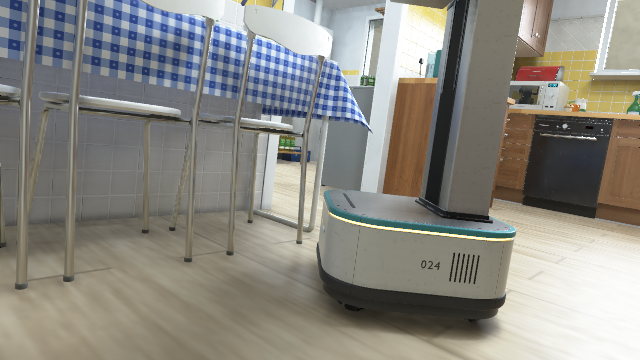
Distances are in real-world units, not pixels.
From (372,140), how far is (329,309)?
209.5 cm

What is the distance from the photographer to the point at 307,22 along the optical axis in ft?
4.660

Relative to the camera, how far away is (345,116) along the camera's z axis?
1724 mm

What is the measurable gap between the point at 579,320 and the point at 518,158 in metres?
3.099

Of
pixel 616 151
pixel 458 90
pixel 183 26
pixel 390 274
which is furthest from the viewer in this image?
pixel 616 151

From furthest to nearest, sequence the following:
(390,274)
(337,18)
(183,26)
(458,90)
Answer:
1. (337,18)
2. (183,26)
3. (458,90)
4. (390,274)

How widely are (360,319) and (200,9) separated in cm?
92.6

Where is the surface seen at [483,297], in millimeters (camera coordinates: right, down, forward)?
(397, 285, 1005)

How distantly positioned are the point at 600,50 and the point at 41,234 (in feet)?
15.890

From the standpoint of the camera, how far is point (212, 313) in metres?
0.955

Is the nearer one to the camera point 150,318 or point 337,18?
point 150,318

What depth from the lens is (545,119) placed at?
12.585 feet

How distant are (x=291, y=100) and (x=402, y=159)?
61.34 inches

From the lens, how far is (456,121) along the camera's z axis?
3.595 ft

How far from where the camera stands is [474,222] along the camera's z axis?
1085mm

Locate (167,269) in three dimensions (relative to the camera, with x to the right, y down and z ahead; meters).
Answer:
(-0.439, 0.258, 1.192)

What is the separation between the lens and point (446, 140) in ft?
3.784

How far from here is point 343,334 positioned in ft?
3.060

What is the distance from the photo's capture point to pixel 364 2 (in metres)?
5.793

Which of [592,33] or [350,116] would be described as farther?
[592,33]

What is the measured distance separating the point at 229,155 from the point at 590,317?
1.565 m

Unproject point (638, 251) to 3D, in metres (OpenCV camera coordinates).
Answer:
(1.825, 0.410, 2.374)

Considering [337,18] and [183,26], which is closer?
[183,26]
